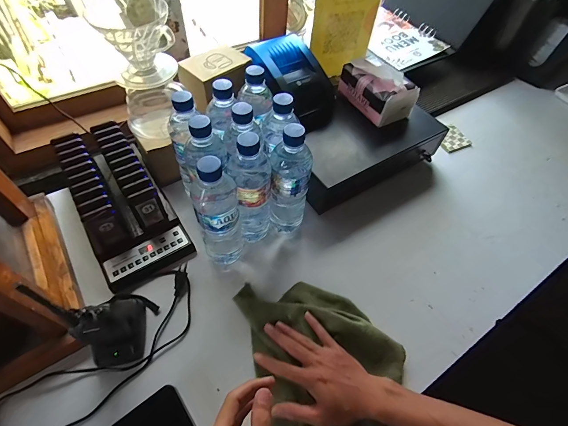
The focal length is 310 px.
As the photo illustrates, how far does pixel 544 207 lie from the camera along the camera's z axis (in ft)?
2.248

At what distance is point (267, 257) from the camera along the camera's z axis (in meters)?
0.572

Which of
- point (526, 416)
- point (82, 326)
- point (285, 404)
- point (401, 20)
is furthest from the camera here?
point (526, 416)

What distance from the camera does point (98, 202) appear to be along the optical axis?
1.573 feet

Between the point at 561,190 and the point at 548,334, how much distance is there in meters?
1.221

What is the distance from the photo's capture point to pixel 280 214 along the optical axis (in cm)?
55.3

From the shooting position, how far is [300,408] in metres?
0.415

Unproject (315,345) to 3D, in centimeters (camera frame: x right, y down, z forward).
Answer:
(4.5, 19.5, 46.2)

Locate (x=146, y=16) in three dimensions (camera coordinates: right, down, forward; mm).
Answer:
(-221, -314, 487)

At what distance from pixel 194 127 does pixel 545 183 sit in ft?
2.561

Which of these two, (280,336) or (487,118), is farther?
(487,118)

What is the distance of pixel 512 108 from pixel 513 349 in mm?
1350

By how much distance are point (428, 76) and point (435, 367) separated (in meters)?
0.746

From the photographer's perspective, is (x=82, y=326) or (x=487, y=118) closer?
(x=82, y=326)

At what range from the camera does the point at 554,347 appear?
150.7 cm

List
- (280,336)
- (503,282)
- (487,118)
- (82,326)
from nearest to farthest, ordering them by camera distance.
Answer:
(82,326) → (280,336) → (503,282) → (487,118)

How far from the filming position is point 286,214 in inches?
21.95

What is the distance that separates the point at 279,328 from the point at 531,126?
83.0 centimetres

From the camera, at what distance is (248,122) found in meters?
0.453

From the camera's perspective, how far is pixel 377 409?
391 millimetres

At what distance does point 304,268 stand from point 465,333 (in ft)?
0.909

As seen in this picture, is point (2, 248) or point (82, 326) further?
point (2, 248)

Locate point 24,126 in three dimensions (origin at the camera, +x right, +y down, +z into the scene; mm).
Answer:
(-557, -186, 649)
